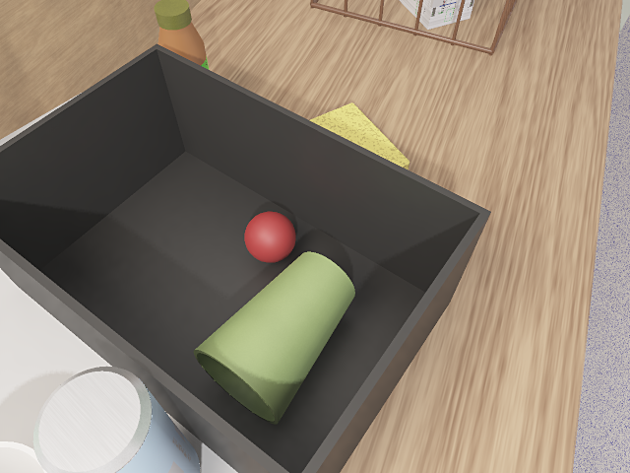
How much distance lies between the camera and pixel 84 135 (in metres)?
0.402

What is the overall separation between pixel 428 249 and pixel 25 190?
305mm

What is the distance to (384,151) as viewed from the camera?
46.5 cm

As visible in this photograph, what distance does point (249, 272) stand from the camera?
0.432m

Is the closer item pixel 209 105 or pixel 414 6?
pixel 209 105

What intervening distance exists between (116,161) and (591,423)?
0.756 metres

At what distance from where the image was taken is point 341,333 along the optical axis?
0.399m

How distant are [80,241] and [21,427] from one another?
15.7cm

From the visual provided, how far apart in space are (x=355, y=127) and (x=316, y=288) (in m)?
0.196

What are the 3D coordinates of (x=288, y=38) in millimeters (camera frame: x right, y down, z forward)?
(-32, -244, 632)

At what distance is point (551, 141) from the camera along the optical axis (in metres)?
0.528

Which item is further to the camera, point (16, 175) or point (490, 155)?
point (490, 155)

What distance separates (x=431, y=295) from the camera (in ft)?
0.940

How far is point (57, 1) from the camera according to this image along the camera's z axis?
2.840ft

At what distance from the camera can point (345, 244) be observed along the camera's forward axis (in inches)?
17.64

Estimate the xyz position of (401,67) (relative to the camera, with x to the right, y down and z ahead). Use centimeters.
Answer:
(10.1, -19.8, 59.9)

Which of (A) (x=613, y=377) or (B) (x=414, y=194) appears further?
(A) (x=613, y=377)
